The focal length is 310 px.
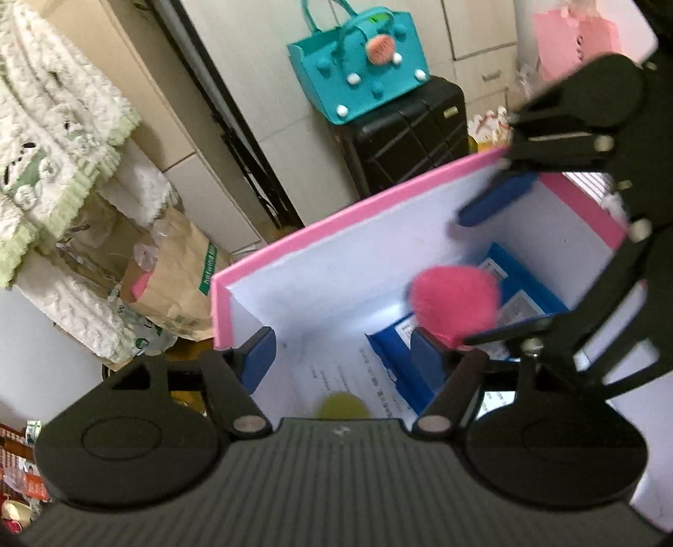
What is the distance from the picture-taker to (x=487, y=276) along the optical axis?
17.8 centimetres

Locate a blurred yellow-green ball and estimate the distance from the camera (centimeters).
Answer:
[341, 406], 20.1 centimeters

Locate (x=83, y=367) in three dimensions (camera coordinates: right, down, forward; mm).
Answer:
(-998, 422, 861)

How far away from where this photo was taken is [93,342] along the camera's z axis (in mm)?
501

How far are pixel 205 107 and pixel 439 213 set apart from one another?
3.315 ft

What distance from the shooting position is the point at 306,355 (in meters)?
0.232

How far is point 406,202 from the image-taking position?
0.171 meters

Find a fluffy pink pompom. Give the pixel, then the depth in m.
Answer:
(454, 303), 0.176 m

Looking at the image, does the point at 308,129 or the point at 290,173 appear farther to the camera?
the point at 290,173

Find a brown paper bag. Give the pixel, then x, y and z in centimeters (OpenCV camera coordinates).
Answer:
(177, 278), at (-43.2, 5.0, 75.7)

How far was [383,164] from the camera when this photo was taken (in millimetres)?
743

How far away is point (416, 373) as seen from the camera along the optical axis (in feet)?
0.631

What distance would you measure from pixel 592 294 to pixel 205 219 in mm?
1124

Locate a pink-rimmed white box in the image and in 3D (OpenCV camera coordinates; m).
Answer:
(337, 219), at (-0.001, -0.021, 0.167)

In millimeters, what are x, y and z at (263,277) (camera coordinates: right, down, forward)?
(-44, 10, 178)

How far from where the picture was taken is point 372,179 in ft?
2.537

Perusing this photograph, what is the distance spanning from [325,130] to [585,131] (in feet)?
2.771

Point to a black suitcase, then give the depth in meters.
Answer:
[412,135], 0.712 meters

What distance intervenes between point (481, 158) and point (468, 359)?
4.85 inches

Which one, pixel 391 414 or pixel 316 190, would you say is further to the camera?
pixel 316 190

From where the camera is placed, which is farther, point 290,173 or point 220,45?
point 290,173

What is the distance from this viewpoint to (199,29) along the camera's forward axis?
0.536 metres

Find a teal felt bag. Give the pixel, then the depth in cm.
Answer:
(362, 72), 61.1 cm
